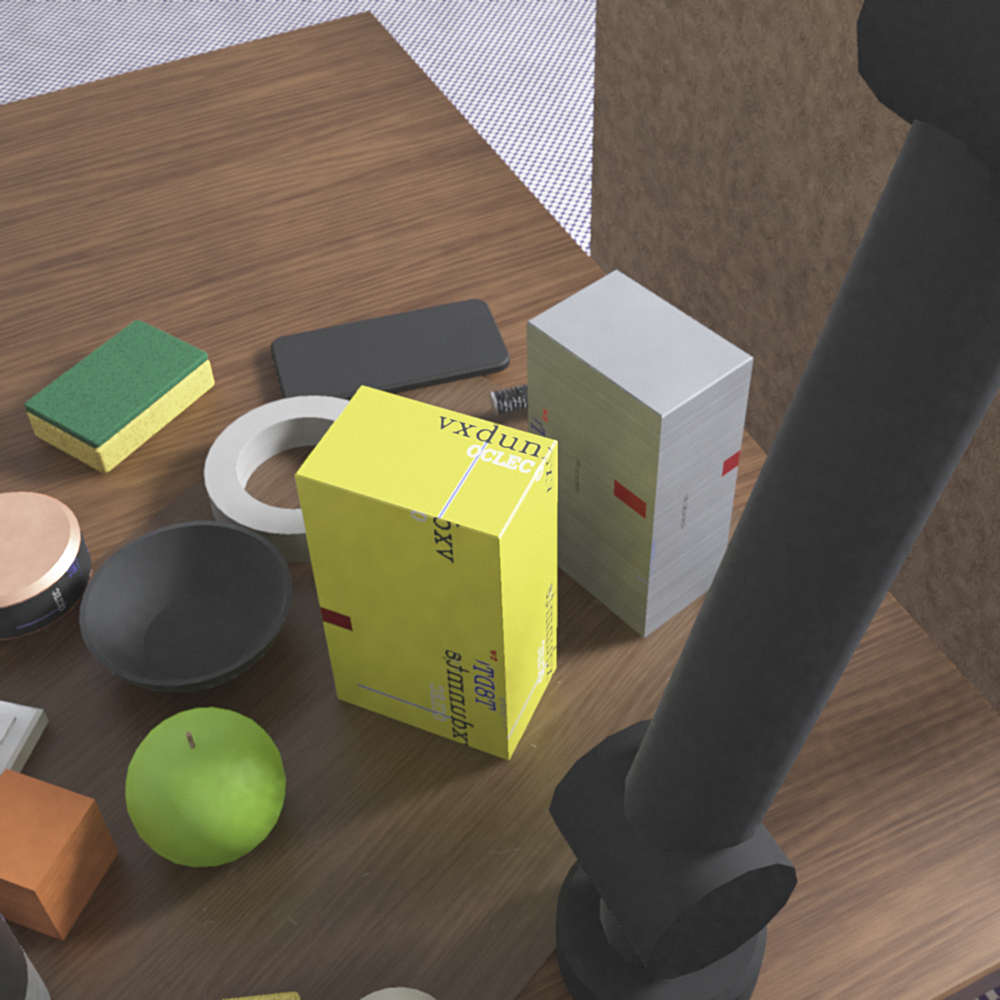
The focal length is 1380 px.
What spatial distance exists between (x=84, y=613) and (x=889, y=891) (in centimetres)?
42.1

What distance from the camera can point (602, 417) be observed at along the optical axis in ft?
2.166

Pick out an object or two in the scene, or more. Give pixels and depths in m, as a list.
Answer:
- sponge (120,395): 0.846 m
- box (638,444): 0.648 m

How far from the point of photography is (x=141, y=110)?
44.21 inches

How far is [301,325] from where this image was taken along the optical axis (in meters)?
0.930

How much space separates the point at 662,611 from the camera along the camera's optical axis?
0.736 metres

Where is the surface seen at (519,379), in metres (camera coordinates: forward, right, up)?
(0.887, 0.013, 0.077)

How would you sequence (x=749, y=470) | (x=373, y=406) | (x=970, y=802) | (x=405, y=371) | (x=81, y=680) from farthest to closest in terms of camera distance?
(x=405, y=371) → (x=749, y=470) → (x=81, y=680) → (x=970, y=802) → (x=373, y=406)

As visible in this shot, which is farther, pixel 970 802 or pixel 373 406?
pixel 970 802

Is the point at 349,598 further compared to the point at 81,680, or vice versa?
the point at 81,680

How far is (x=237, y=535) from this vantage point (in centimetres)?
75.6

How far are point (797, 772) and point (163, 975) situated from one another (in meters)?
0.314

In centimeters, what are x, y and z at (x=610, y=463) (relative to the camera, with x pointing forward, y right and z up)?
(67.6, 5.4, 1.8)

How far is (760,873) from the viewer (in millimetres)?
514

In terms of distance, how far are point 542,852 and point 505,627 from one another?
0.119 m

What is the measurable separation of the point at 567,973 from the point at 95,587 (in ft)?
1.052

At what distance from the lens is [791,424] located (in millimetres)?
419

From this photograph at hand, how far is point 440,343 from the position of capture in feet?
2.949
